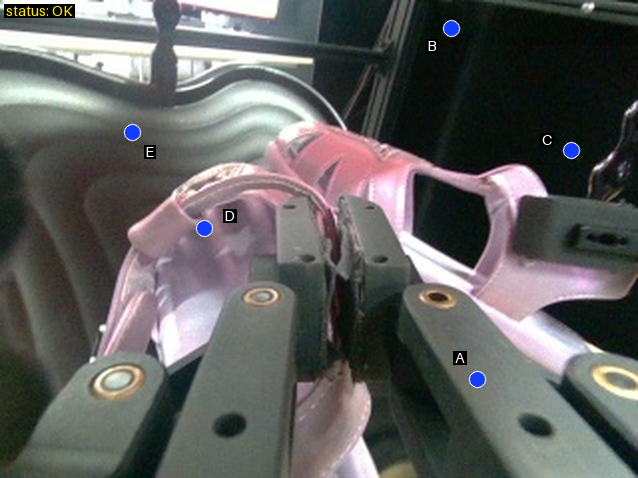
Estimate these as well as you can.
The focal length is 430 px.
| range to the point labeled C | 45.3 inches |
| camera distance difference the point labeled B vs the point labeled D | 46.9 inches |
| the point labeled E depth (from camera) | 9.4 inches |
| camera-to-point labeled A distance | 2.3 inches |
